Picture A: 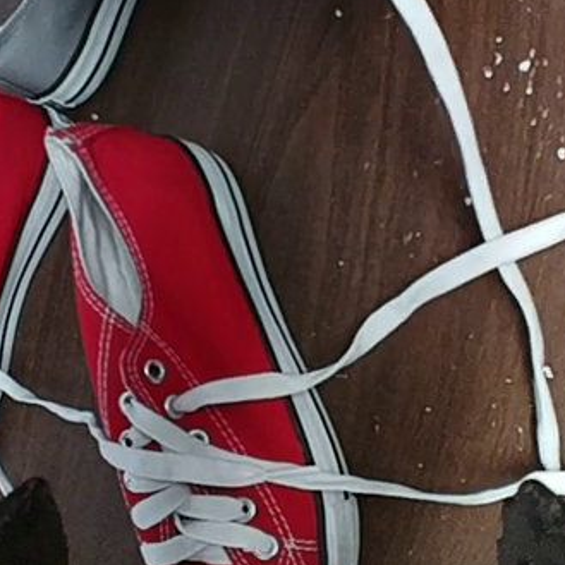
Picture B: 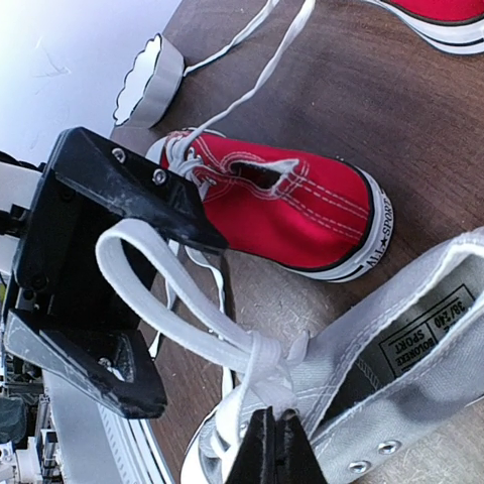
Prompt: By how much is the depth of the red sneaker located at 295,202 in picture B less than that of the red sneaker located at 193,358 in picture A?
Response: 87 mm

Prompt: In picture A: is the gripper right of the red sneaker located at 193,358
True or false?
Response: True

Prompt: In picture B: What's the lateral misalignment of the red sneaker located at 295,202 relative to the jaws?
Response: Right: 8 mm

